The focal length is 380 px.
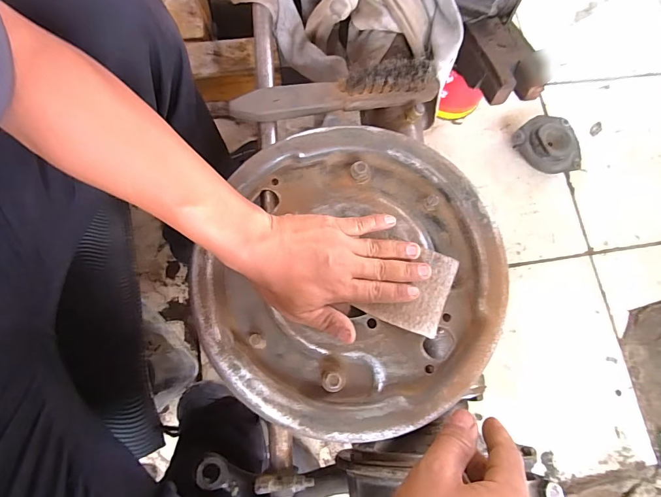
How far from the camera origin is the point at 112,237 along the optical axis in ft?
1.68

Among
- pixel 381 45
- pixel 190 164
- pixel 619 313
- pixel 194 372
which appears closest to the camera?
pixel 190 164

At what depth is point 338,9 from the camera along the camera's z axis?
1.433 ft

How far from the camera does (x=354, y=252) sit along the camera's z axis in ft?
1.15

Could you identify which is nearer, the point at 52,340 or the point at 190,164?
the point at 190,164

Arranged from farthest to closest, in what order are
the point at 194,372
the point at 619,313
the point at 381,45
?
the point at 619,313
the point at 194,372
the point at 381,45

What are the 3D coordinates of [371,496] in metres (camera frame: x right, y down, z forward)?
(0.038, 0.225, 0.344)

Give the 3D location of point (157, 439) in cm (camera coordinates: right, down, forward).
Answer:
(-21.4, 23.5, 46.5)

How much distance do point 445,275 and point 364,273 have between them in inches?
3.21

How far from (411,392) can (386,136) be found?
0.26 m

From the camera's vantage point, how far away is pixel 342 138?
0.40 metres

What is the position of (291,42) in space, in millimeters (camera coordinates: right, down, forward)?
(-50, -263, 484)

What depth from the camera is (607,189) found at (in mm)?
797

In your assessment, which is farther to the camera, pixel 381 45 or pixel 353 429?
pixel 381 45

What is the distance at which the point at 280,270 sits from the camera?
320 millimetres

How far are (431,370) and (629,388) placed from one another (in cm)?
60.1

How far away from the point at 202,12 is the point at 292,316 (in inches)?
22.45

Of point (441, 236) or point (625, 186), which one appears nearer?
point (441, 236)

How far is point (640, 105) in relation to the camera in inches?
32.74

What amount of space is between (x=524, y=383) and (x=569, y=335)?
137 millimetres

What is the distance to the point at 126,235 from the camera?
519 millimetres

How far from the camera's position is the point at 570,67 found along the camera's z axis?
858 millimetres

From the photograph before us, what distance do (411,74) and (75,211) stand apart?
36.7 centimetres
